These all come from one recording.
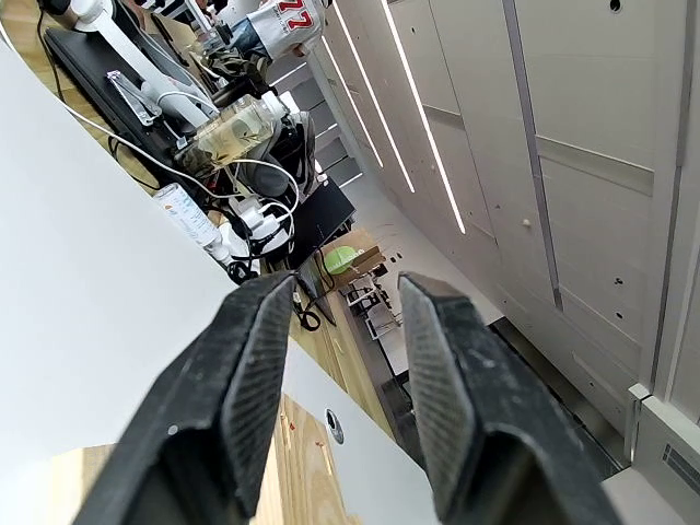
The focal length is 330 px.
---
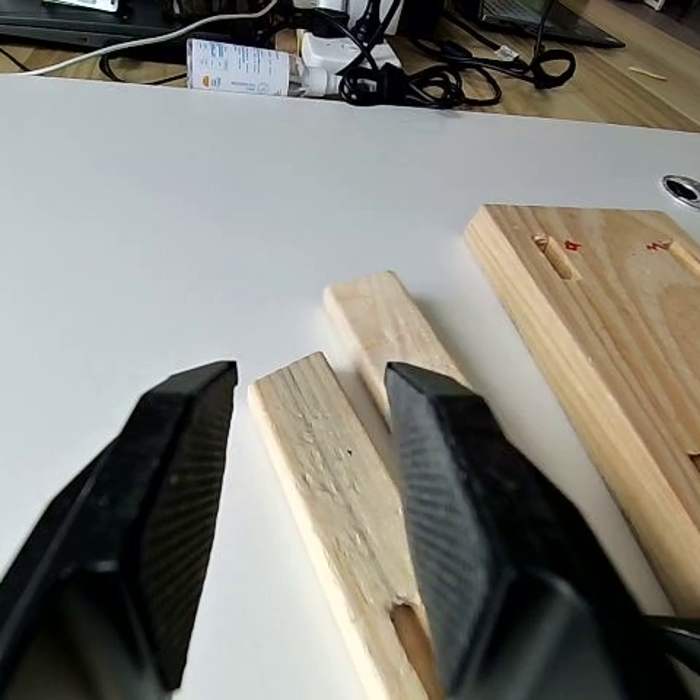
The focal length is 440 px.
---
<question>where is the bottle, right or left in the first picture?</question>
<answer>left</answer>
